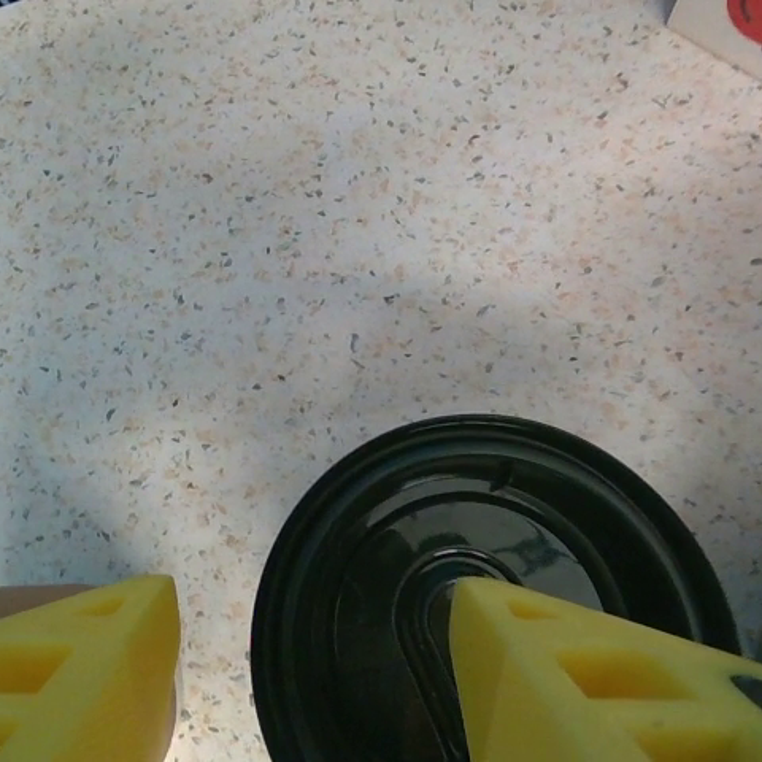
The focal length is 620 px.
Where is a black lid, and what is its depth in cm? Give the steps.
Position in the image: (440, 500)
Opposite edges: (251, 665), (664, 502)
Span in pixels = √((664 − 251)² + (665 − 502)²) = 444 px
Real span ≈ 8.7 cm
Depth = focal length × real span ÷ span in pixels = 620 × 8.7 ÷ 444 = 12.1 cm
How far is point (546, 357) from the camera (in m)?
0.189
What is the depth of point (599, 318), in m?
0.189
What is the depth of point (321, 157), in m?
0.216
